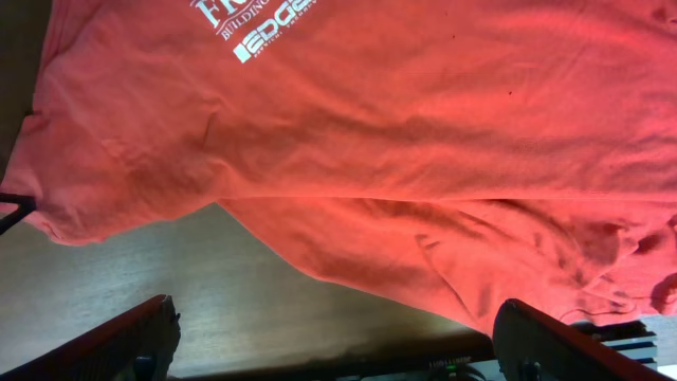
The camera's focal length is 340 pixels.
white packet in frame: no
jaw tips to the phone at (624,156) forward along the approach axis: no phone in view
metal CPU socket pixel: metal CPU socket not found
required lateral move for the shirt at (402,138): right
